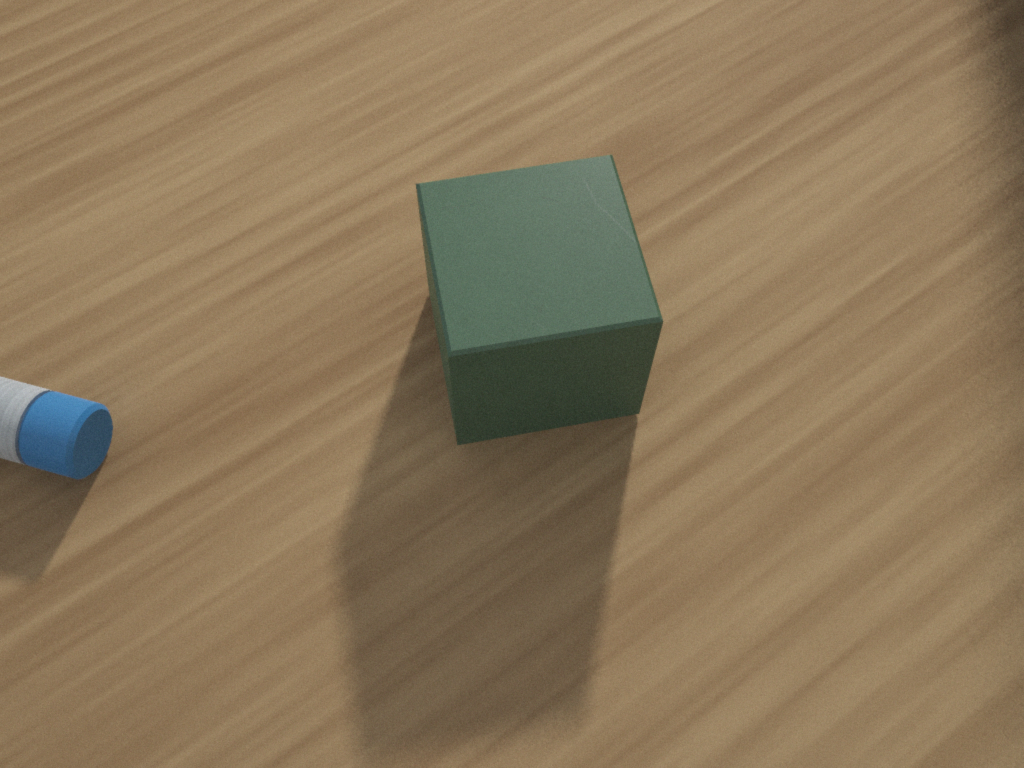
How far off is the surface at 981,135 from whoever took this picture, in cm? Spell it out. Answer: Twenty-six centimetres
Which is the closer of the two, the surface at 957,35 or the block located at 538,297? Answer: The block located at 538,297
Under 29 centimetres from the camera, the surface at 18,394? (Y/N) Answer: Y
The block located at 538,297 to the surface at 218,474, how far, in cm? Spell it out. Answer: Eight centimetres
